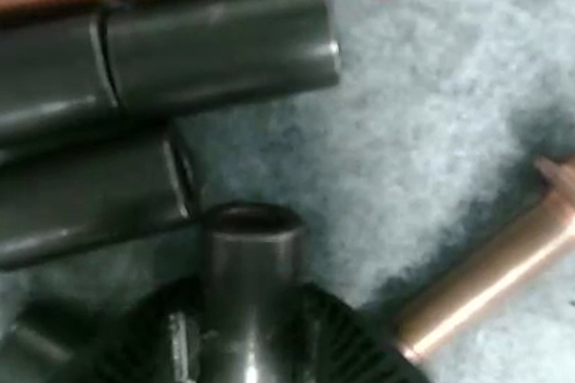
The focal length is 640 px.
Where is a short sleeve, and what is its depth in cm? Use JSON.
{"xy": [80, 194], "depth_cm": 9.8}
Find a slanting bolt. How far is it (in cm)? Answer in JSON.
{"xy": [510, 252], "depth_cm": 10.5}
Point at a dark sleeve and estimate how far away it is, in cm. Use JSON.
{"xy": [251, 268], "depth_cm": 9.8}
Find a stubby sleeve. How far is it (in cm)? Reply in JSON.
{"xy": [24, 359], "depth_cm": 10.8}
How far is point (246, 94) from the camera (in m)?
0.10
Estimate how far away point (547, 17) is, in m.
0.10
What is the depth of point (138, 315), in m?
0.10
